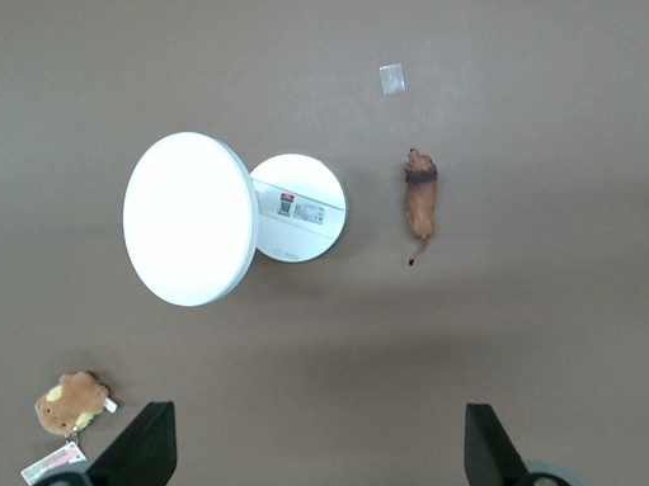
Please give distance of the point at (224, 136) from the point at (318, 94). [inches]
4.6 inches.
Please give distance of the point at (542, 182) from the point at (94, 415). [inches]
23.5 inches.
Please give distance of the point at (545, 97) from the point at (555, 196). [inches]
4.3 inches.
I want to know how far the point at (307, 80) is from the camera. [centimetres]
54.7 centimetres.
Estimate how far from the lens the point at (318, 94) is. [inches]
21.6 inches.
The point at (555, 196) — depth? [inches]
20.9 inches.
